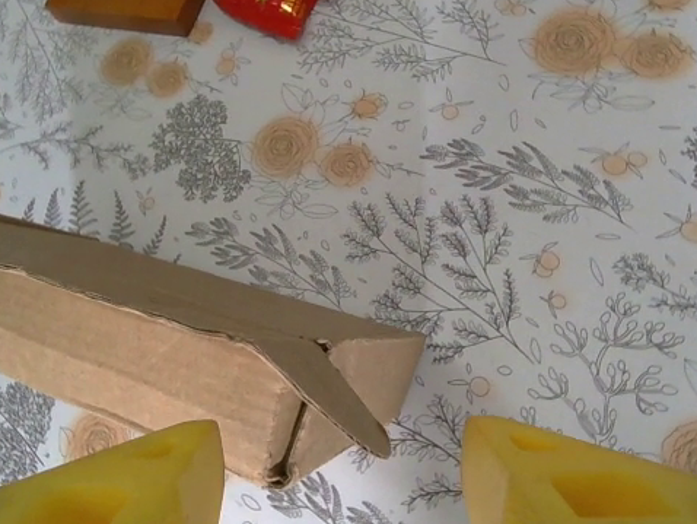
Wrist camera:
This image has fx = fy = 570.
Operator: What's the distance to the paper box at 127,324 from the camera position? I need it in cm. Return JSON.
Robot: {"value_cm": 14.5}
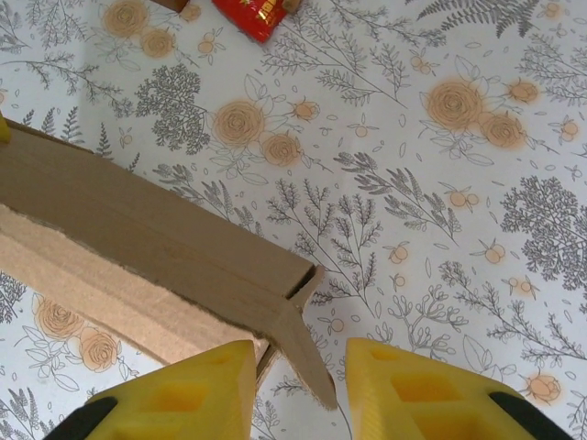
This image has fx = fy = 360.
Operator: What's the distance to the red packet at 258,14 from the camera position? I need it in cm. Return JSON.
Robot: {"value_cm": 28.9}
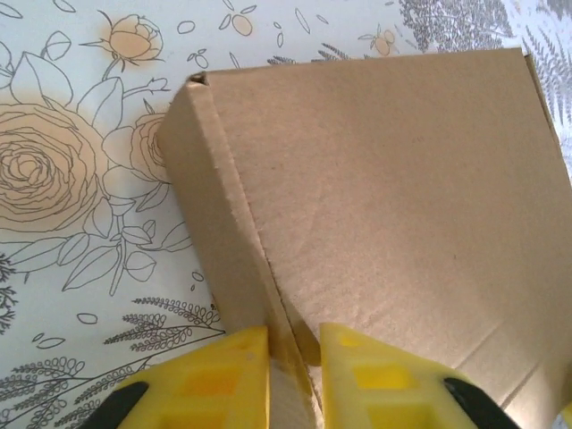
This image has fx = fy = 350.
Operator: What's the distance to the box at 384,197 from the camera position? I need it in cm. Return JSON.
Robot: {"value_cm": 12.6}
